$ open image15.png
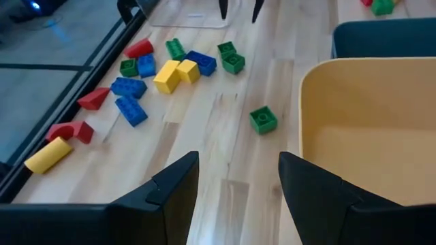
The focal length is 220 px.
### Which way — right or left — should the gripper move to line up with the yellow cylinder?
Left

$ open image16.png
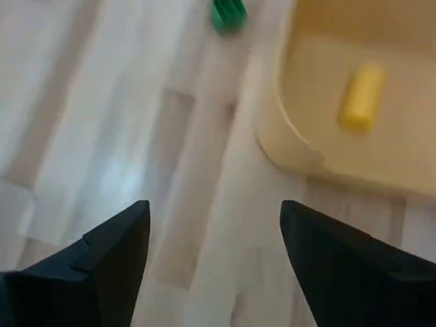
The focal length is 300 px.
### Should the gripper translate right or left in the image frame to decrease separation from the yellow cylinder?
Right

